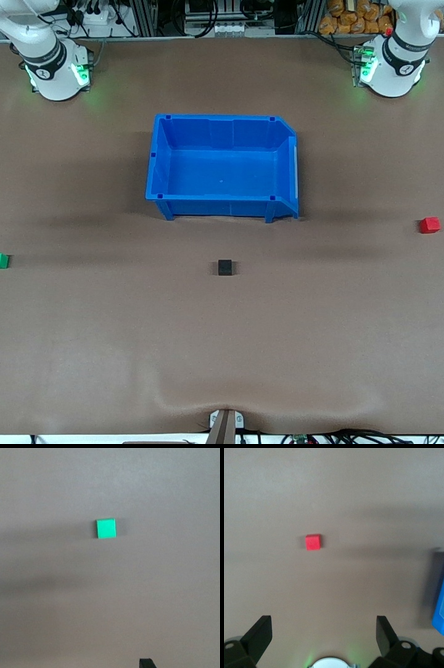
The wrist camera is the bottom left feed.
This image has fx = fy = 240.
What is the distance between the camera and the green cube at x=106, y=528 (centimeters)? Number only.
47.4
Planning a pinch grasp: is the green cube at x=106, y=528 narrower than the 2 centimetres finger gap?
no
